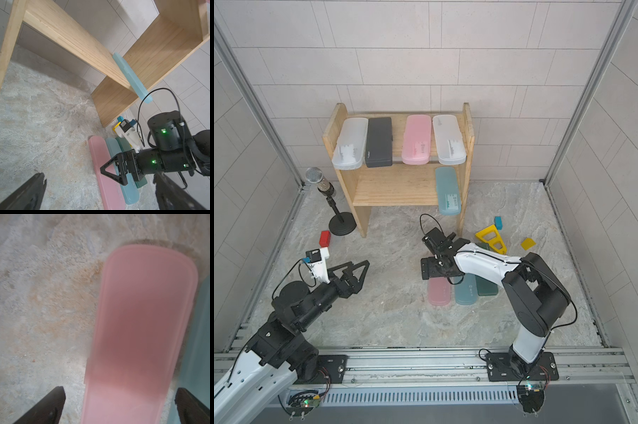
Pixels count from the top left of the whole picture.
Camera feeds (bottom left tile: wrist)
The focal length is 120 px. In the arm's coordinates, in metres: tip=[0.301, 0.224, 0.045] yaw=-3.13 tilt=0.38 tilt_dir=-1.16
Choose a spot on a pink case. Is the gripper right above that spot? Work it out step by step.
Pink case: pixel (138, 323)
Spot straight below the gripper: (124, 374)
Error right in the image ≈ 0.013 m
Error up in the image ≈ 0.050 m
Image right, in the arm's axes = (cos(yaw), sin(yaw)) = (cos(-3.13), sin(-3.13)) = (-1.000, -0.012)
Image up, in the arm's axes = (-sin(yaw), cos(yaw)) = (0.012, -1.000)
Move = error right * image right + error up * image up = 0.013 * (-1.000, -0.012) + 0.050 * (0.012, -1.000) = (-0.012, -0.050) m
Target = tip + move = (0.301, 0.224) + (-0.012, -0.050) = (0.289, 0.174) m
Distance to move = sqrt((-0.012)^2 + (-0.050)^2) = 0.051 m
Lined up (within 0.02 m)? 0.051 >= 0.02, so no
